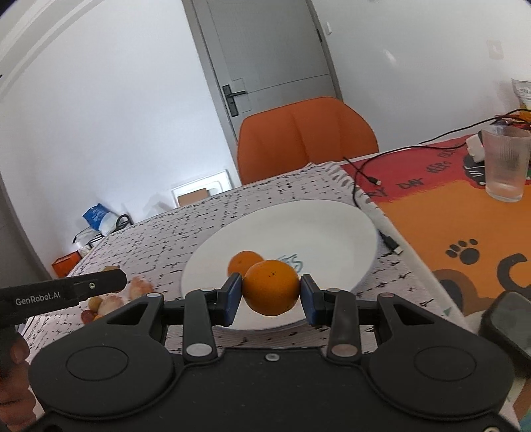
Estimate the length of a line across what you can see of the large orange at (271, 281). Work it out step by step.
Real size ≈ 2.9 cm
Edge pixels: (271, 259), (271, 316)
Apparent size = 316 - 259 = 57 px
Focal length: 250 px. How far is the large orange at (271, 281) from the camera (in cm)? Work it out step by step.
Depth = focal length * real size / apparent size = 250 * 2.9 / 57 = 12.7 cm
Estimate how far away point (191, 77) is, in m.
1.474
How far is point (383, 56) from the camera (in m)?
0.873
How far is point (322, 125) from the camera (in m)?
0.808
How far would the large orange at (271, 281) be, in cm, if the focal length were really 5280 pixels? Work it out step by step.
Depth = focal length * real size / apparent size = 5280 * 2.9 / 57 = 268.6 cm
